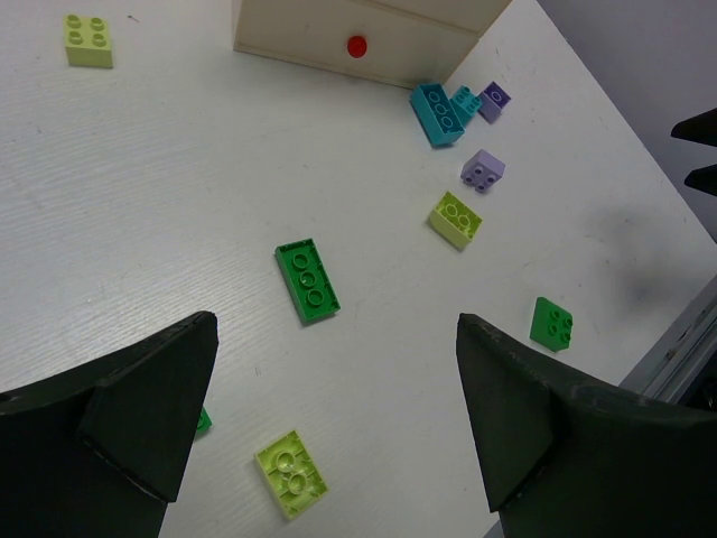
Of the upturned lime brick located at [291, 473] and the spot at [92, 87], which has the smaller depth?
the upturned lime brick located at [291, 473]
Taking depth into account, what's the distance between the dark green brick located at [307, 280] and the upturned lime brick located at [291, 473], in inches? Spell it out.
six inches
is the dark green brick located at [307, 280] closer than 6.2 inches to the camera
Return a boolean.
false
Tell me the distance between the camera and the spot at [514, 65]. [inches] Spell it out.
twenty-three inches
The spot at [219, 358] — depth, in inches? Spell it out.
twelve inches
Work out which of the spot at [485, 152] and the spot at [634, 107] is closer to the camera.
the spot at [485, 152]
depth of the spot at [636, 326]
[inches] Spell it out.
twenty inches
